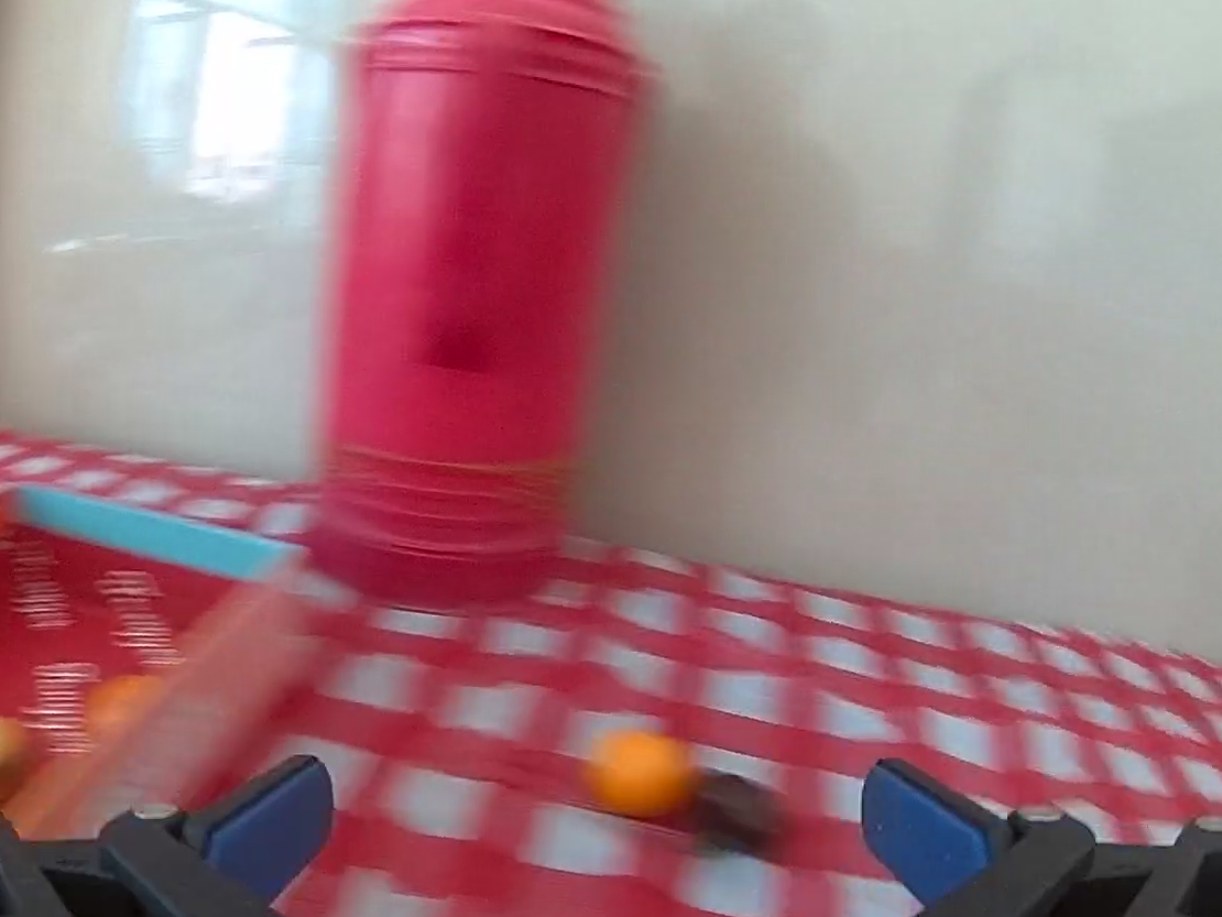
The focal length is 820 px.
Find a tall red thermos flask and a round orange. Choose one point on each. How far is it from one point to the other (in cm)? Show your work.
Tall red thermos flask: pixel (494, 89), depth ~ 29.2 cm
Round orange: pixel (641, 775), depth ~ 28.0 cm
Difference in the image plane ~ 27.4 cm
Depth difference = 29.2 - 28.0 = 1.2 cm
Distance = sqrt(difference in the image plane**2 + depth difference**2) = sqrt(27.4**2 + 1.2**2) = 27.4 cm
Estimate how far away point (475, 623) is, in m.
0.398
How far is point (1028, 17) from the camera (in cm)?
37.2
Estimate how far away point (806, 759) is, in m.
0.340
